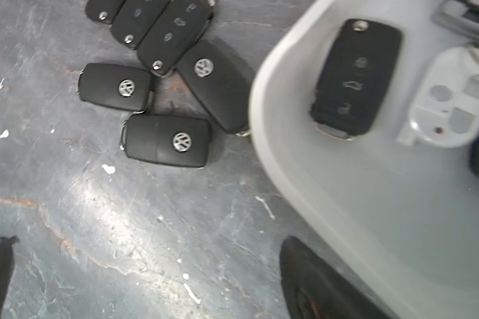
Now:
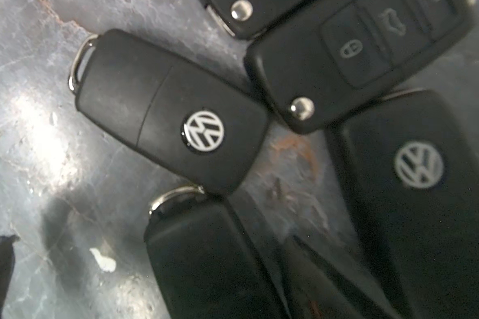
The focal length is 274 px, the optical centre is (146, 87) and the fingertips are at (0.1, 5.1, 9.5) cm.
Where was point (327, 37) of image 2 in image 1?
[159, 36]
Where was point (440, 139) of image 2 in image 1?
[209, 55]
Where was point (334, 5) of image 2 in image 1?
[159, 24]
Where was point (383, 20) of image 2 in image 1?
[175, 23]
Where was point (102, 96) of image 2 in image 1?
[88, 90]
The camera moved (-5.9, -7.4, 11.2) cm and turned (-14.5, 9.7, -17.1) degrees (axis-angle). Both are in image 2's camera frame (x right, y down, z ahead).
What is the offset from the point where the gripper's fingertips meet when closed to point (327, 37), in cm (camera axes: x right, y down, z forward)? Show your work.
Same point in image 1: (159, 36)
Lens distortion: small
Without the rotation = (159, 36) rotated by (14.5, -9.7, 17.1) degrees = (139, -41)
Parallax in x = 139 − 327 = -188 px
Pixels from centre = 139 − 146 = -7 px
Depth = (focal length × move right − pixels from centre × move ahead) ÷ parallax = (274 × (-5.9) − (-7) × 11.2) ÷ (-188) = (-1616.6 − (-78.4)) ÷ (-188) = -1538.2 ÷ (-188) = 8.2 cm
Right of the camera = (x − centre x) × depth ÷ focal length = (327 − 146) × 8.2 ÷ 274 = 5.4 cm
Down from the camera = (y − centre y) × depth ÷ focal length = (37 − 87) × 8.2 ÷ 274 = -1.5 cm
From the fingertips = (right, down, depth) − fingertips = (5.4, -1.5, 8.2) − (0.1, 5.1, 9.5) = (5.3, -6.6, -1.3) cm
If I closed now, would that point be between the fingertips? no
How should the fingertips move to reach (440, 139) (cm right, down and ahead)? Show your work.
Same point in image 1: (209, 55)
Lens distortion: small
Without the rotation = (209, 55) rotated by (14.5, -9.7, 17.1) degrees = (181, -2)
Parallax in x = 181 − 440 = -259 px
Pixels from centre = 181 − 146 = 35 px
Depth = (focal length × move right − pixels from centre × move ahead) ÷ parallax = (274 × (-5.9) − 35 × 11.2) ÷ (-259) = (-1616.6 − 392) ÷ (-259) = -2008.6 ÷ (-259) = 7.8 cm
Right of the camera = (x − centre x) × depth ÷ focal length = (440 − 146) × 7.8 ÷ 274 = 8.4 cm
Down from the camera = (y − centre y) × depth ÷ focal length = (139 − 87) × 7.8 ÷ 274 = 1.5 cm
From the fingertips = (right, down, depth) − fingertips = (8.4, 1.5, 7.8) − (0.1, 5.1, 9.5) = (8.3, -3.6, -1.7) cm
If I closed now, would that point be between the fingertips? no
